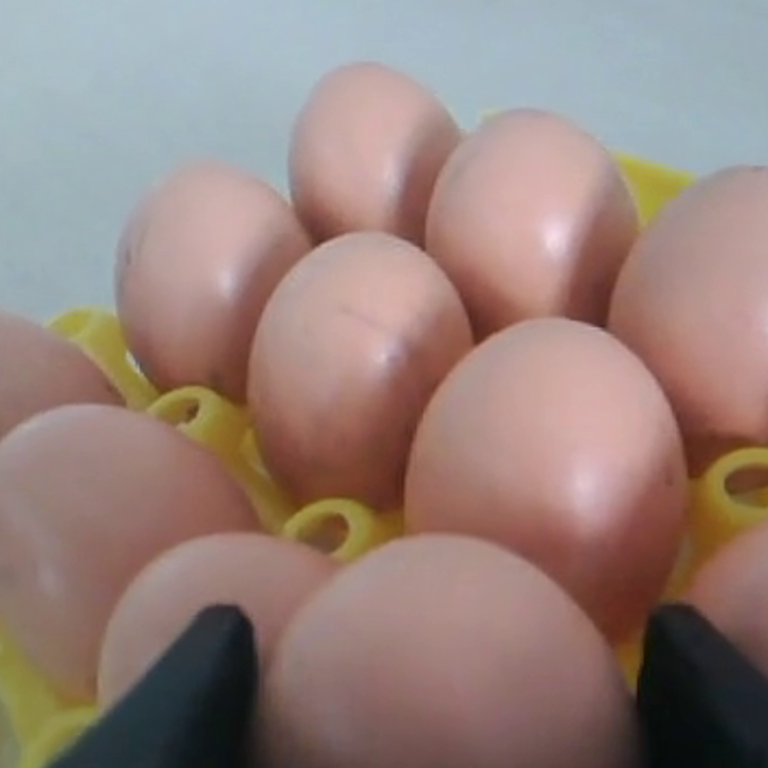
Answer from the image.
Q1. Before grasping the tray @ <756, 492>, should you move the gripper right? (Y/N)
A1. Y

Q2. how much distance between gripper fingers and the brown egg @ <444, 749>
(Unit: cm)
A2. 2.9 cm

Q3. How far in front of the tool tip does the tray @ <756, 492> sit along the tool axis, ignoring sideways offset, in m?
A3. 0.051 m

